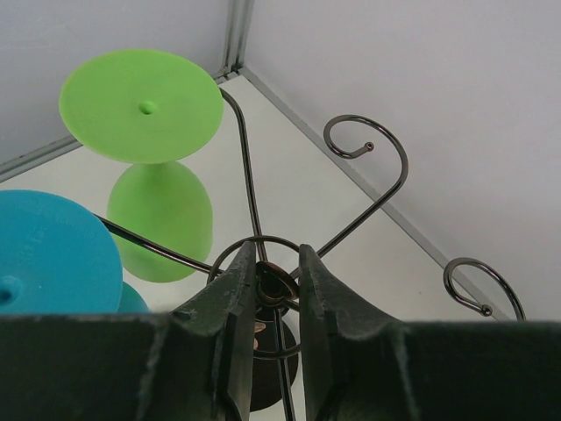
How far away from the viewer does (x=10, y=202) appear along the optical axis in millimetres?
124

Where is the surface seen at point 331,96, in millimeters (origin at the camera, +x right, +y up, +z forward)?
(85, 201, 600)

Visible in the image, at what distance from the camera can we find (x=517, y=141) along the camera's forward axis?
425 mm

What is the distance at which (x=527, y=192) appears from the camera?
0.449 metres

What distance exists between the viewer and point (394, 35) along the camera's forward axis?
1.521 feet

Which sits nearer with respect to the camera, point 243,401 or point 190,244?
point 243,401

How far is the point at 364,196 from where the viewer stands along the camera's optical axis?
61.7 cm

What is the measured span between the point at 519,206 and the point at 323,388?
515 mm

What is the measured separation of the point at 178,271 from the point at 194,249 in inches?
0.80

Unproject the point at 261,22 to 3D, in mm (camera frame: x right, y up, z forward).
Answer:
(-40, 344, 623)

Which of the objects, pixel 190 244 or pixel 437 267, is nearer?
pixel 190 244

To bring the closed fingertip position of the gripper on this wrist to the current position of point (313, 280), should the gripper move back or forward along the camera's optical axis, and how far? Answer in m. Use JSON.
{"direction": "back", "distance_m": 0.050}

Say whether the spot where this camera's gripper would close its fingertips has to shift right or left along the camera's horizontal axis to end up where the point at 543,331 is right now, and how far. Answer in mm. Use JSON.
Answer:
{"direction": "right", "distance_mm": 28}

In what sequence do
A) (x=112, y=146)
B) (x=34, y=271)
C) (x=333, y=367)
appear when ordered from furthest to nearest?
(x=112, y=146)
(x=34, y=271)
(x=333, y=367)

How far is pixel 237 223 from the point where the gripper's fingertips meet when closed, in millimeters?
383

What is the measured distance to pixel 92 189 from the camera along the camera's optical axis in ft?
1.614

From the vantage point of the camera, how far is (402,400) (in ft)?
0.101

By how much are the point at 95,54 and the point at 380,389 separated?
597 millimetres

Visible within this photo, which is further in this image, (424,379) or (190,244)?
(190,244)

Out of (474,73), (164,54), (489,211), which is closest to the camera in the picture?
(164,54)

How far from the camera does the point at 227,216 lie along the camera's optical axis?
0.528 m

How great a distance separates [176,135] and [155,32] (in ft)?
1.570

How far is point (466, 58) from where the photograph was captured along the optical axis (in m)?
0.415

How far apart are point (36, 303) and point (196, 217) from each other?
5.25 inches

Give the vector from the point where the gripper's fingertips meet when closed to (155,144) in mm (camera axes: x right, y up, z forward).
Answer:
(-57, 47, 8)

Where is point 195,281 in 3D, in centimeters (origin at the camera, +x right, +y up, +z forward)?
(-12.1, -9.7, 46.7)

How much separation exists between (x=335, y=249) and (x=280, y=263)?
95 millimetres
